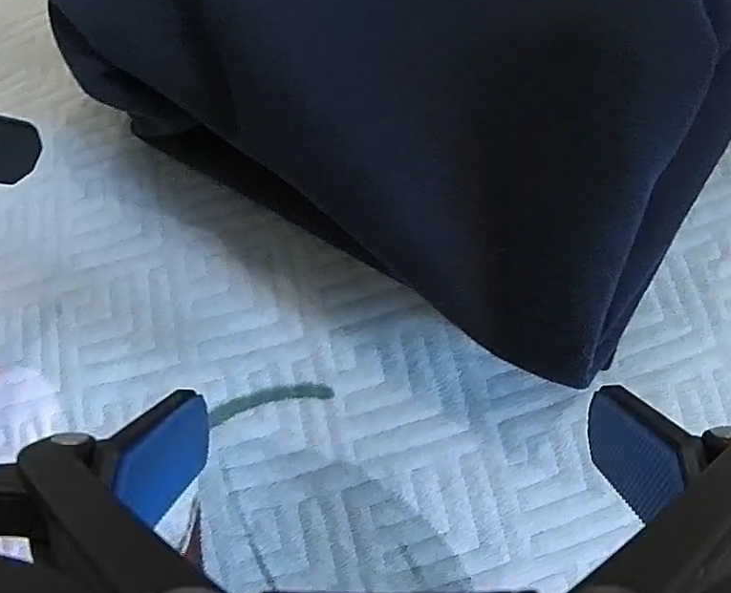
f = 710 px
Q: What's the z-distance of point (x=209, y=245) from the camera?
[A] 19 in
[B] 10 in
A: B
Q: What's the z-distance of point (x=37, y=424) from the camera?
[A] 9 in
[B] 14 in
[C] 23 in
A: A
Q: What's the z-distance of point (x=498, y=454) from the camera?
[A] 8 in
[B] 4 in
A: A
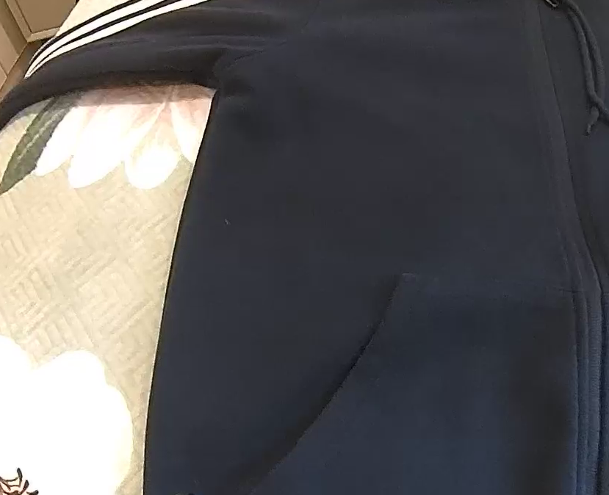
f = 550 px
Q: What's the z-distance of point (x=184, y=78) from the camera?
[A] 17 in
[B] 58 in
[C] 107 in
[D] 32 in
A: A
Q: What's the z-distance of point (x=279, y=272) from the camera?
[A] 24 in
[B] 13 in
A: B
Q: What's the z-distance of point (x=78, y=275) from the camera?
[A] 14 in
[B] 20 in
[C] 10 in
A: A
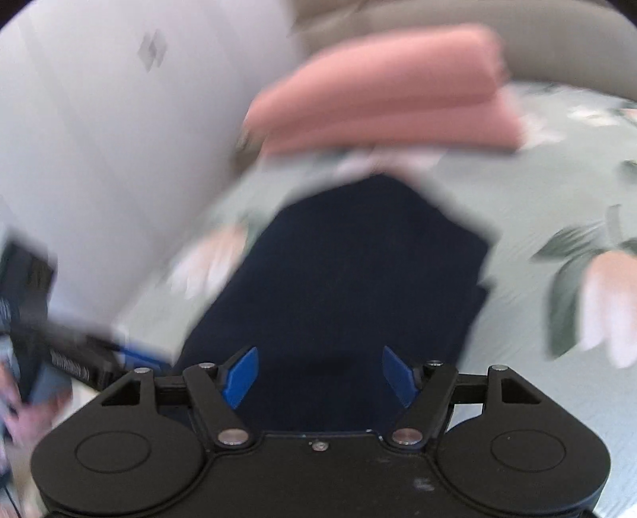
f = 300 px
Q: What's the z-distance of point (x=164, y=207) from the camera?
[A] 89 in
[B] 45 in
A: B
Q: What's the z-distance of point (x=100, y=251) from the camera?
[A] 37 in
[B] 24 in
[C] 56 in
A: A
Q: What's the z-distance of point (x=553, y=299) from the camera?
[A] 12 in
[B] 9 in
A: B
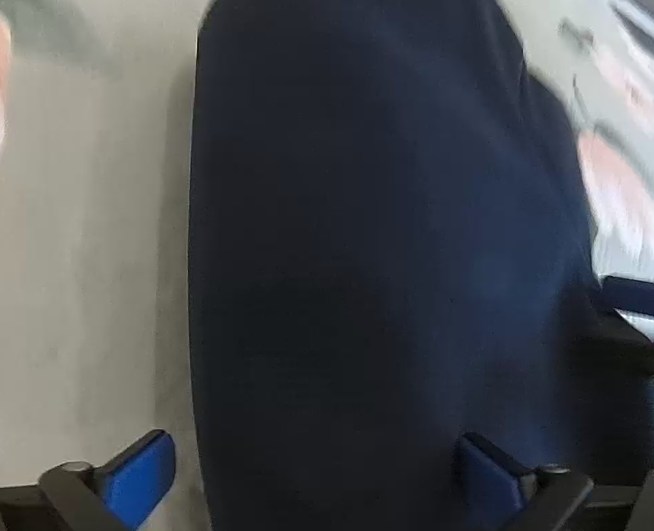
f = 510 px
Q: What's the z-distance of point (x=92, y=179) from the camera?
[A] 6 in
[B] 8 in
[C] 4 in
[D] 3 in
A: B
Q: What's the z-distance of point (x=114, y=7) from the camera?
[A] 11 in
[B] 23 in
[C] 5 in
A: A
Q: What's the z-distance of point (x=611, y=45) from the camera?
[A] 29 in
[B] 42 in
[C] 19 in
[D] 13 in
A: A
